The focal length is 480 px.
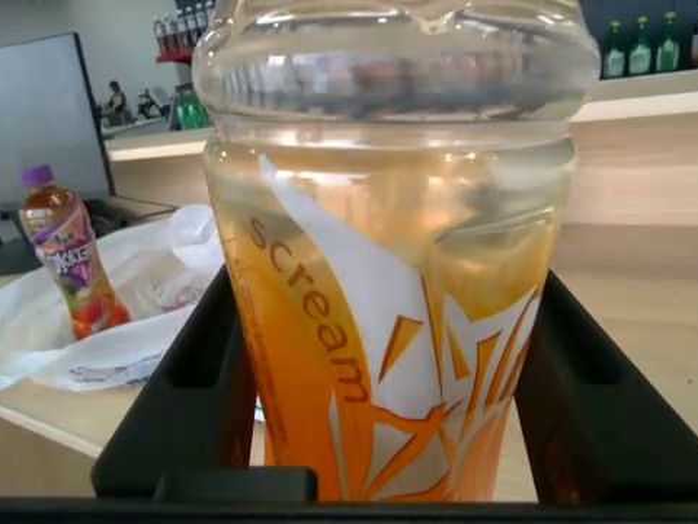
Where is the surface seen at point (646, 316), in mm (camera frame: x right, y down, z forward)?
(277, 51, 441)

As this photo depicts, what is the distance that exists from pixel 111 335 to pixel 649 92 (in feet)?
1.959

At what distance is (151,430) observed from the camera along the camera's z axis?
72 mm

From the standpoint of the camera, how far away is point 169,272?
676 millimetres

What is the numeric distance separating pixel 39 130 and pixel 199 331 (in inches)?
38.49

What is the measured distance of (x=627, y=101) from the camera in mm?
464

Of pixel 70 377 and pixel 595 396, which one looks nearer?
pixel 595 396

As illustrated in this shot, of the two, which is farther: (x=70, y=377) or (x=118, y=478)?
(x=70, y=377)

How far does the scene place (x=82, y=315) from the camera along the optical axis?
0.550m

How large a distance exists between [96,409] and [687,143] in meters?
0.693

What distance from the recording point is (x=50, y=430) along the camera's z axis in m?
0.466

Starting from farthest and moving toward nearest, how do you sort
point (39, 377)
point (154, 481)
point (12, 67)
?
point (12, 67), point (39, 377), point (154, 481)

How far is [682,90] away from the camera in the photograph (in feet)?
1.475

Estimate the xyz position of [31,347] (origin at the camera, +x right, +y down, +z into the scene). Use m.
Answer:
(-0.373, 0.100, 0.550)

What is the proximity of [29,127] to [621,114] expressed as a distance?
3.135ft

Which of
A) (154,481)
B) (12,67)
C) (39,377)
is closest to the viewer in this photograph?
(154,481)

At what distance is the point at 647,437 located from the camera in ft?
0.231

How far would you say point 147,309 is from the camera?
2.058ft

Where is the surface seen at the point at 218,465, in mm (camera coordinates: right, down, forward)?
(-19, 29, 68)

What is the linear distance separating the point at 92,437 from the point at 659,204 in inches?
26.55

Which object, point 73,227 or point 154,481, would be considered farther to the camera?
point 73,227

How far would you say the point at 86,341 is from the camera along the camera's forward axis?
0.481 meters

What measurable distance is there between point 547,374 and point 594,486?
0.023m
